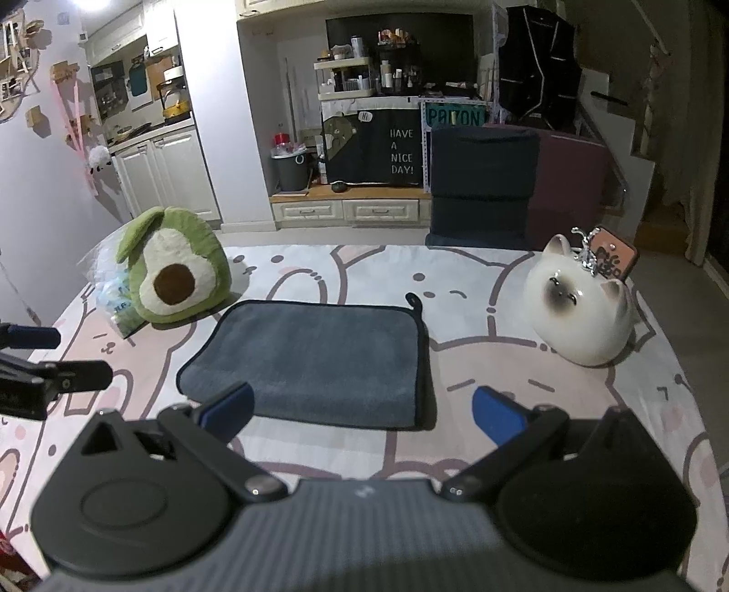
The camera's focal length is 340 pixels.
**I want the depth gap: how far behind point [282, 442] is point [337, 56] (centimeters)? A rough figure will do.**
126

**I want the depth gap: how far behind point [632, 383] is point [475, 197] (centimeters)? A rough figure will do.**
78

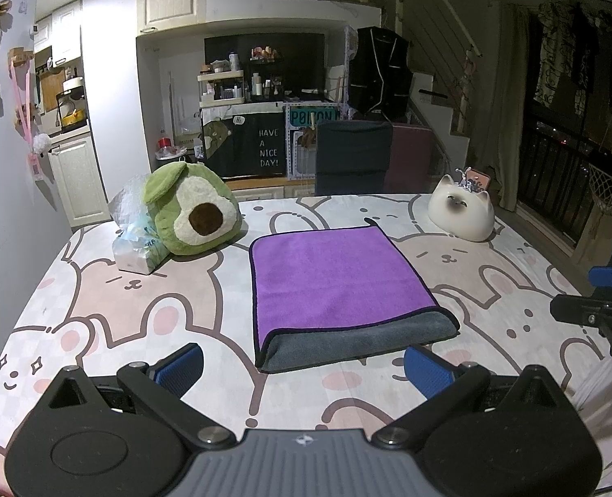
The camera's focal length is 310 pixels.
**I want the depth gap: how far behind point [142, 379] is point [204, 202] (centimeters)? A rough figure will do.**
48

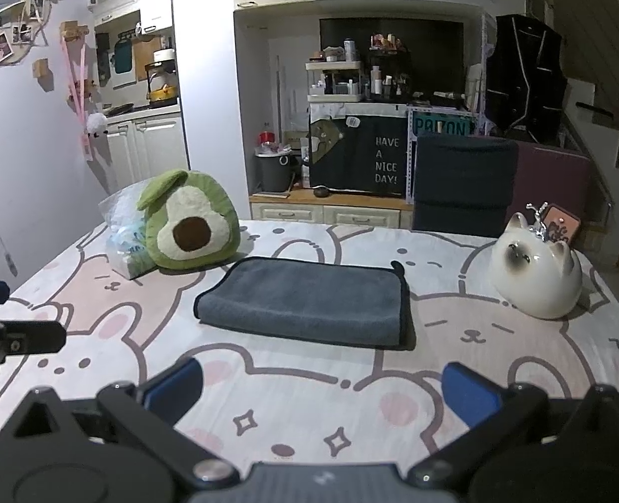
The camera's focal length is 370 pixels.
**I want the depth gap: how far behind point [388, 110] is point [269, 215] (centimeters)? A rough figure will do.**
45

